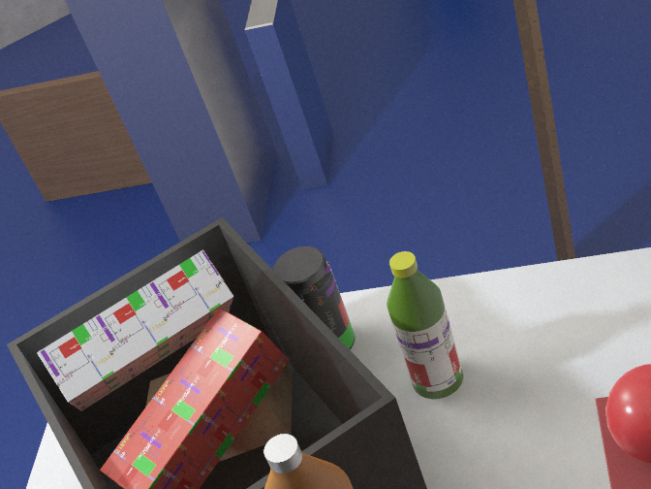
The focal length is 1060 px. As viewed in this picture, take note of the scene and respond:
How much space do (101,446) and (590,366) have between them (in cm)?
63.9

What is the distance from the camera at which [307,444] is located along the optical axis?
4.303 ft

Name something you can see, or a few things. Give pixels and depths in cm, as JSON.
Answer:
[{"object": "bottle", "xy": [422, 330], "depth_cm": 123.4}, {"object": "box", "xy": [137, 332], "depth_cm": 114.8}]

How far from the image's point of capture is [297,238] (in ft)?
9.763

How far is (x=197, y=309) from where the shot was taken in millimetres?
1162

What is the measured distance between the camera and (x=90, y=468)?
3.983ft

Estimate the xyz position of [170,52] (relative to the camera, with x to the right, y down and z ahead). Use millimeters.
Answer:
(-379, -469, 2608)

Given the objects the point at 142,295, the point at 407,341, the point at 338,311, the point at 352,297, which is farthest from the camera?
the point at 352,297

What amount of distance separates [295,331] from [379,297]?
0.799ft

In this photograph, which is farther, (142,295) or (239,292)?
(239,292)

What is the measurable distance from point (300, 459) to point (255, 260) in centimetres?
38.2

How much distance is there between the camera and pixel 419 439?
127.6cm

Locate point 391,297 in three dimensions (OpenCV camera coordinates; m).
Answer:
(0.077, 0.061, 1.232)

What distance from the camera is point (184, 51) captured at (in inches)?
102.85

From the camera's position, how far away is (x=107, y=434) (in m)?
1.395

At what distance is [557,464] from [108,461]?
498mm

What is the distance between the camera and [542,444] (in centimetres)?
122.2
